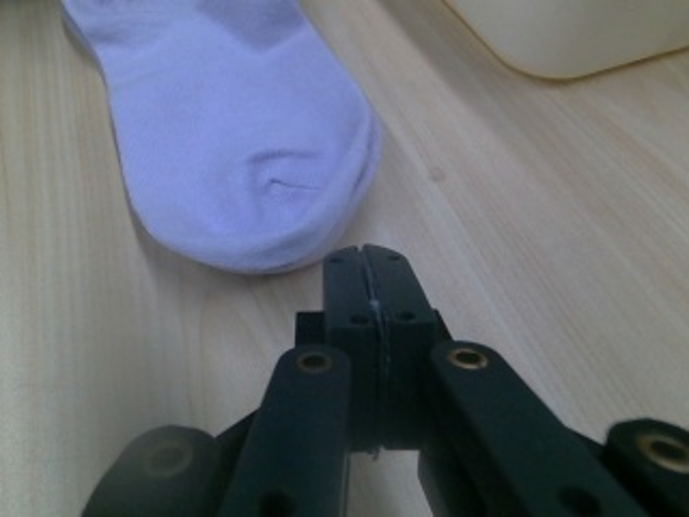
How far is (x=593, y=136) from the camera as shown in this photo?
0.554 ft

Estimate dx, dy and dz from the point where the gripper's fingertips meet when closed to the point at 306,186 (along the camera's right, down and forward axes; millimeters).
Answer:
(-14, -30, 27)

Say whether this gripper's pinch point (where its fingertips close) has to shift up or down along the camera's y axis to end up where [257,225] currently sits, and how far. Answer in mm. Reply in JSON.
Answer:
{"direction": "up", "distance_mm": 18}

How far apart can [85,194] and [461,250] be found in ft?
0.396

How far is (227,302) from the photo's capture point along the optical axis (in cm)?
12.9

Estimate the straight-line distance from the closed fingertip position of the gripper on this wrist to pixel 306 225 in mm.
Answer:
24

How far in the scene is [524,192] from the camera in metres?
0.154

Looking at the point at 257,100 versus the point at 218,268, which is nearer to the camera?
the point at 218,268

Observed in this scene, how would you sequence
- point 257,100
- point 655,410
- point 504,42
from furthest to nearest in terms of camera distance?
1. point 504,42
2. point 257,100
3. point 655,410

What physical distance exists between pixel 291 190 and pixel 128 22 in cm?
11.3

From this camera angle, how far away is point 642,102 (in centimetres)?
17.9

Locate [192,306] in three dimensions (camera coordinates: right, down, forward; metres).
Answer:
(-0.042, 0.013, 0.128)

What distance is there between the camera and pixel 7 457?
0.347 ft

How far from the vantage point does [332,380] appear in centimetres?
6.1

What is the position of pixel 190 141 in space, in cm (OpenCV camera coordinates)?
(-5.1, -3.9, 15.3)

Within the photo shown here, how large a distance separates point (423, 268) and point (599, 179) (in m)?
0.071

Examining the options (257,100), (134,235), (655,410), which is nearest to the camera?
(655,410)

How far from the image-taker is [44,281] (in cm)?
13.1

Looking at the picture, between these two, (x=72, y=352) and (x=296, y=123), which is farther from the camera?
(x=296, y=123)

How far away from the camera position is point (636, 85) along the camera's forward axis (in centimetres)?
18.4

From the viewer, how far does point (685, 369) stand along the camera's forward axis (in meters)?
0.124

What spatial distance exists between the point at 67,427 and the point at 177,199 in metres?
0.068

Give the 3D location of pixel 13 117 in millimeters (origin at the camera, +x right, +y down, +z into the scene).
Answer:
(-123, -52, 166)

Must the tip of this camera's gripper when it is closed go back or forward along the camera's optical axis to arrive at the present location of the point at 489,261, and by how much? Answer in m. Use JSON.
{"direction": "forward", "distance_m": 0.026}

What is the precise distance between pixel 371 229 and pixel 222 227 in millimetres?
44

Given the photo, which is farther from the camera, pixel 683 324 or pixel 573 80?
pixel 573 80

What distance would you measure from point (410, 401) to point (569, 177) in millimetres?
118
